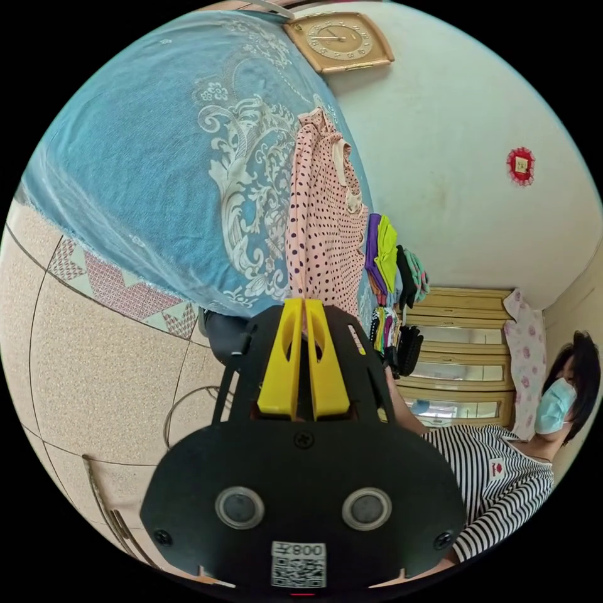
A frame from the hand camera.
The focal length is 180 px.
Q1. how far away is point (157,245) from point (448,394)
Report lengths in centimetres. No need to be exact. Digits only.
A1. 228

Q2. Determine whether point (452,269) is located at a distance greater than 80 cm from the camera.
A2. Yes

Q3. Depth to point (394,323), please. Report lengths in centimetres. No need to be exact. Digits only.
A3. 109

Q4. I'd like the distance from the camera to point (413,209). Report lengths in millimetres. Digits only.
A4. 999

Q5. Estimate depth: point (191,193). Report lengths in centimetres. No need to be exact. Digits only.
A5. 14

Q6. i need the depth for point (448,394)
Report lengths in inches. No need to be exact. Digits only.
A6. 52

